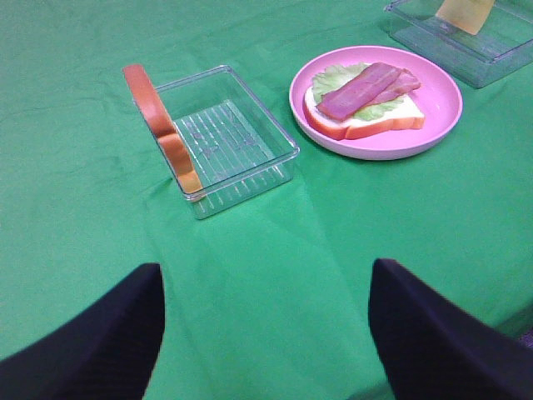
The remaining forward travel before the fingers are even with the bacon @ (x=339, y=103) is four hundred millimetres.
The bacon @ (x=339, y=103) lies to the gripper's right.
